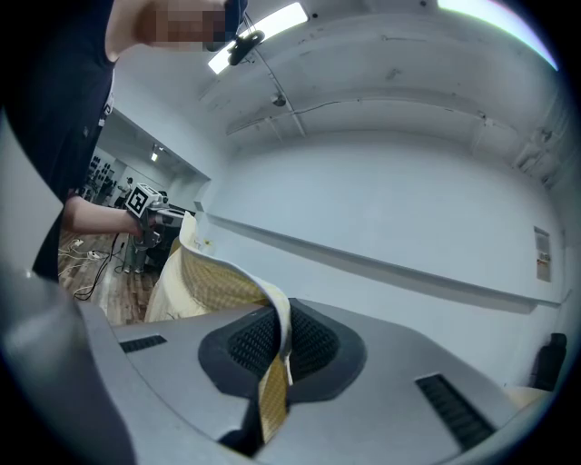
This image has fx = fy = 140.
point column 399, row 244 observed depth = 96.8 cm
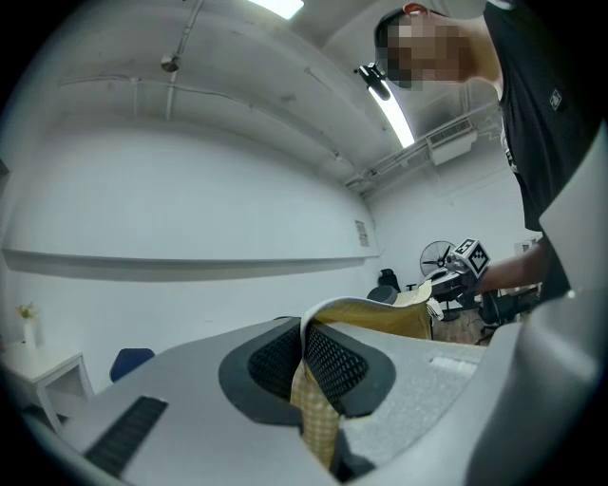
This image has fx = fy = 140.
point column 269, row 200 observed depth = 160.5 cm
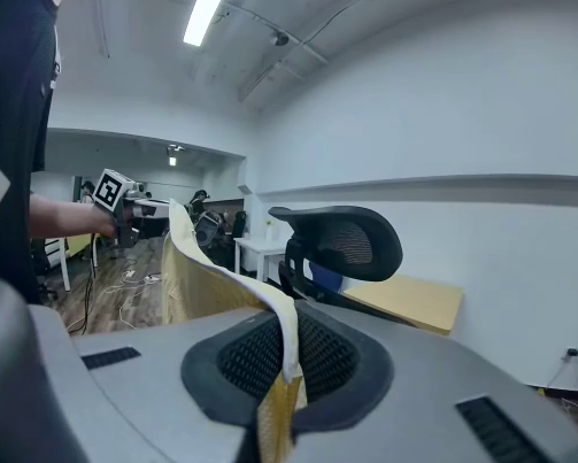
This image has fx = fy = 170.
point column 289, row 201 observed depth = 252.0 cm
